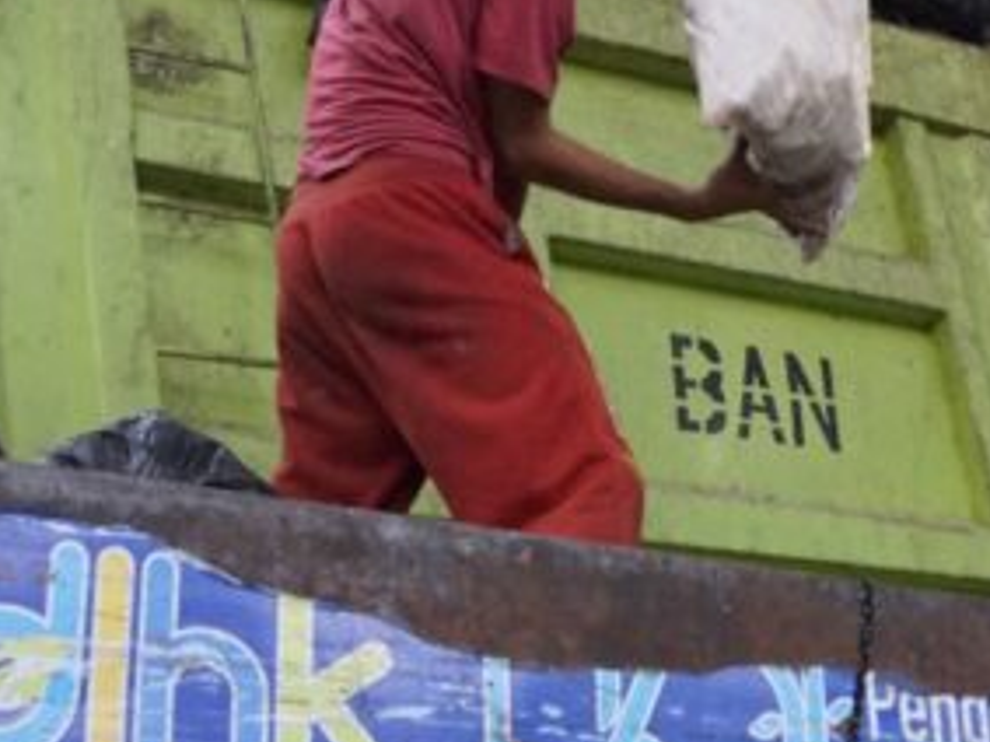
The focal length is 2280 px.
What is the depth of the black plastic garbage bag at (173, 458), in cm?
218.8
